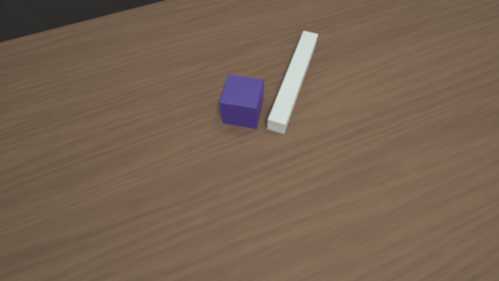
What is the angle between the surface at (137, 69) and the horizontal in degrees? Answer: 0°
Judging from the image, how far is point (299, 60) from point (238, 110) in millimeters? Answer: 106 mm
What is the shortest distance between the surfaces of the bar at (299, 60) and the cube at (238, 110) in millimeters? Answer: 11 mm
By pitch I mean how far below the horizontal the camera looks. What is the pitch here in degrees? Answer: 59°
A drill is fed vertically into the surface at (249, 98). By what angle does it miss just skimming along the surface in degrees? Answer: 90°
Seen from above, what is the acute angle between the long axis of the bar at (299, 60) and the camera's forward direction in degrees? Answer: 21°
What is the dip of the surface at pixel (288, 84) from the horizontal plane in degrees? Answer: 0°
